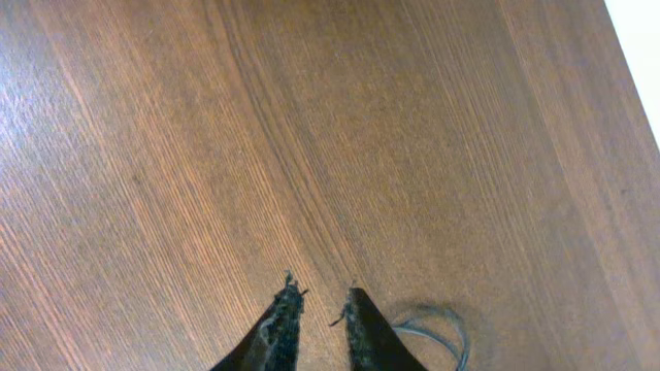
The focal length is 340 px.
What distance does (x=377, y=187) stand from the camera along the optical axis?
0.285 metres

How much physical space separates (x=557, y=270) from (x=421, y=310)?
0.525ft

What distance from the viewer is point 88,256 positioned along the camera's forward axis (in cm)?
22.2

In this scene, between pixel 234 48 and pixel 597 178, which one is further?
pixel 597 178

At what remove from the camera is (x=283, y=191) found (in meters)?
0.262

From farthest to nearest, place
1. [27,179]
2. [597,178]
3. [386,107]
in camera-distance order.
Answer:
[597,178], [386,107], [27,179]

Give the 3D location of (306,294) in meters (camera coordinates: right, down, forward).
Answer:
(-0.019, 0.085, 0.262)

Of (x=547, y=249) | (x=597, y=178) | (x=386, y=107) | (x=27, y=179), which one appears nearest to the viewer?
(x=27, y=179)

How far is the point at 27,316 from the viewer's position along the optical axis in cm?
21.1

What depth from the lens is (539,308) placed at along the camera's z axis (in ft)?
1.073

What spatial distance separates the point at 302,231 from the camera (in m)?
0.264

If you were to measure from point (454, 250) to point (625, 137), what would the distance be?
0.262 m

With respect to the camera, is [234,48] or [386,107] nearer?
[234,48]

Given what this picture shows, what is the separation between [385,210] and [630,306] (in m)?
0.312

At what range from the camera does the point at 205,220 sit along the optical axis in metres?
0.245

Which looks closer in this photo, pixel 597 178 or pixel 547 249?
pixel 547 249

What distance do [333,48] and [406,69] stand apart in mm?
70

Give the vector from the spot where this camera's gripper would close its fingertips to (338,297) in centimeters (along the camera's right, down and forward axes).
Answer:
(0.7, 5.6, 17.4)

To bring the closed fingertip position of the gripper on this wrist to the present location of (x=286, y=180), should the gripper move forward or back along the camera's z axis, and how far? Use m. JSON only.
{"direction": "forward", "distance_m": 0.168}

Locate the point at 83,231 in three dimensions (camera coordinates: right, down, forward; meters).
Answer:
(-0.166, 0.030, 0.222)

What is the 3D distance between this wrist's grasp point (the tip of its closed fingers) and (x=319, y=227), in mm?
173

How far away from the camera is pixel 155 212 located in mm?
235

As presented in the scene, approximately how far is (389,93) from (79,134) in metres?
0.237

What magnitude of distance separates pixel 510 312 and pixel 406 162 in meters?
0.178

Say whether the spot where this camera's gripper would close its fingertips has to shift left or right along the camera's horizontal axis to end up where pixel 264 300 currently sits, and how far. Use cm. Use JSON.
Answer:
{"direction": "left", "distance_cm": 4.9}

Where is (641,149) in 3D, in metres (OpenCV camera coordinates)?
(0.361, -0.042, 0.384)

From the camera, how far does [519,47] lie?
341 millimetres
